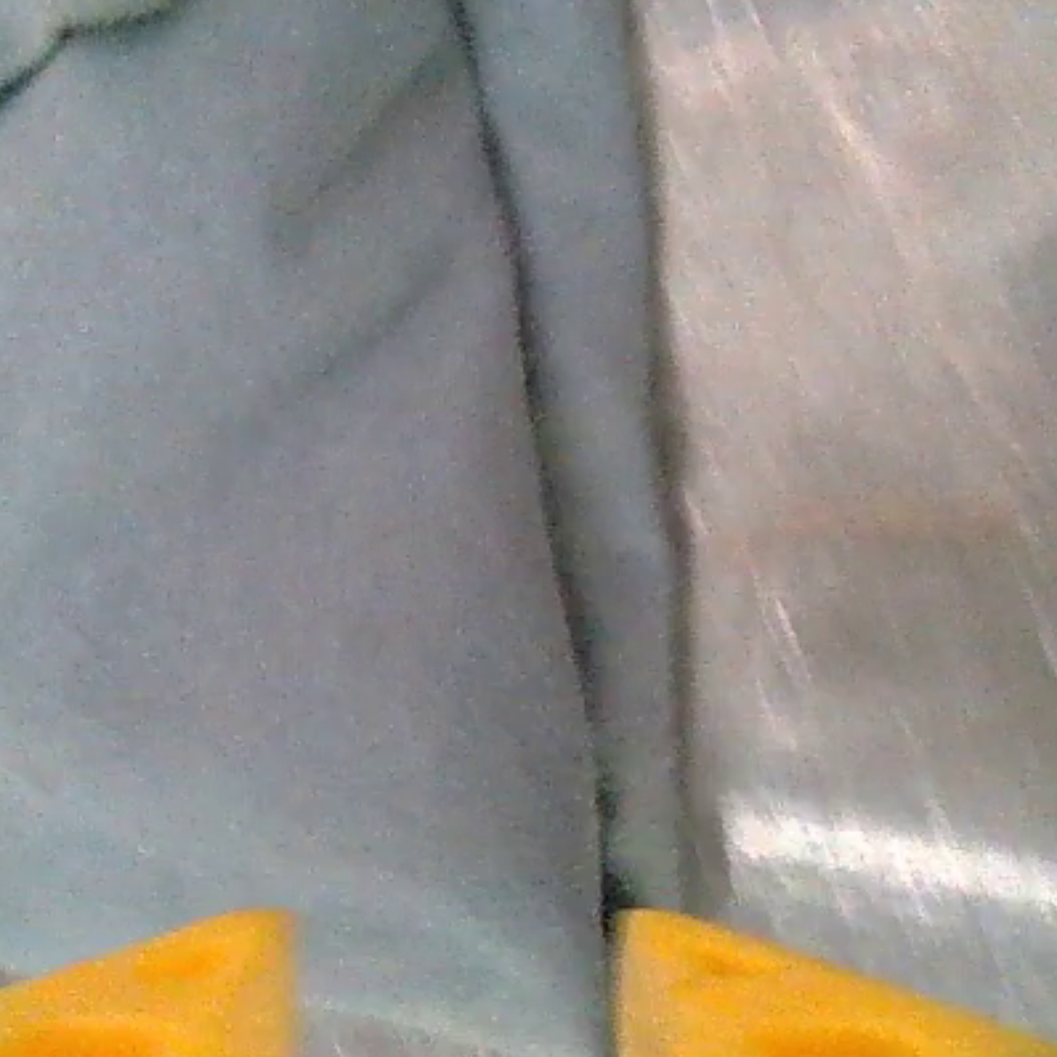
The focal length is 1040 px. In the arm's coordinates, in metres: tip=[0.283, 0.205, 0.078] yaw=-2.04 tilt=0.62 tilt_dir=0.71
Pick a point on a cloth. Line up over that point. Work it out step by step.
Cloth: pixel (195, 378)
Spot straight below the gripper: (707, 734)
Error right in the image ≈ -0.074 m
Error up in the image ≈ 0.048 m
Image right, in the arm's axes = (cos(yaw), sin(yaw)) = (cos(-2.04), sin(-2.04)) = (-0.452, -0.892)
Image up, in the arm's axes = (-sin(yaw), cos(yaw)) = (0.892, -0.452)
Move = error right · image right + error up · image up = -0.074 · (-0.452, -0.892) + 0.048 · (0.892, -0.452) = (0.076, 0.044) m
Goal = tip + move = (0.283, 0.205) + (0.076, 0.044) = (0.359, 0.249) m
Distance to move = √(0.076² + 0.044²) = 0.088 m
Already lined up (within 0.02 m)? 0.088 ≥ 0.02, so no
